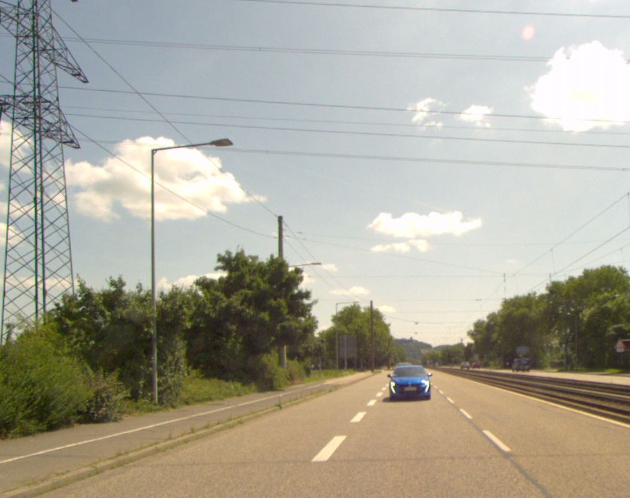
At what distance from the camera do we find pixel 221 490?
24.1ft

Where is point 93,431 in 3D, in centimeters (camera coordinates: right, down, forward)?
(-530, 448, 1374)

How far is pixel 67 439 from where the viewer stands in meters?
12.3

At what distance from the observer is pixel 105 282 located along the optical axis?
1890 centimetres

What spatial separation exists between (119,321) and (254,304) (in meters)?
12.1

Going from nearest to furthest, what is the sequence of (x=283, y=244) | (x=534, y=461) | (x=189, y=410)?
1. (x=534, y=461)
2. (x=189, y=410)
3. (x=283, y=244)

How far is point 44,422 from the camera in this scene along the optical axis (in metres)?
12.7

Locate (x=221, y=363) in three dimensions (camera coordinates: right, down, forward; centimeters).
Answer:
(-438, 554, 2686)

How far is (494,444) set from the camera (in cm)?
978

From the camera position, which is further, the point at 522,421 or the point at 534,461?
the point at 522,421

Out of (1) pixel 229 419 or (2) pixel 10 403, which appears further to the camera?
(1) pixel 229 419

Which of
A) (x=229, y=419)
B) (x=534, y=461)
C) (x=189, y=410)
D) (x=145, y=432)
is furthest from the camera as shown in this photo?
(x=189, y=410)

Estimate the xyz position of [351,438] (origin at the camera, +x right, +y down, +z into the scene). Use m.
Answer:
(0.80, 4.18, 11.66)

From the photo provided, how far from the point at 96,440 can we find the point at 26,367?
216 centimetres

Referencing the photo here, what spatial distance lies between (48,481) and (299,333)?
946 inches

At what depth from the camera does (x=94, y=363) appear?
1891 cm

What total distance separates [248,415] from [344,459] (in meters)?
8.97

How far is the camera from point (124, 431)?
13.7 m

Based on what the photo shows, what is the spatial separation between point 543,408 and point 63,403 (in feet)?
44.3

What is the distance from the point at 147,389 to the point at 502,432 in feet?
38.1

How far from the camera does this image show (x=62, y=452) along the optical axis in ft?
34.9

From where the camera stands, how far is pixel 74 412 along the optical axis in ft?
44.9
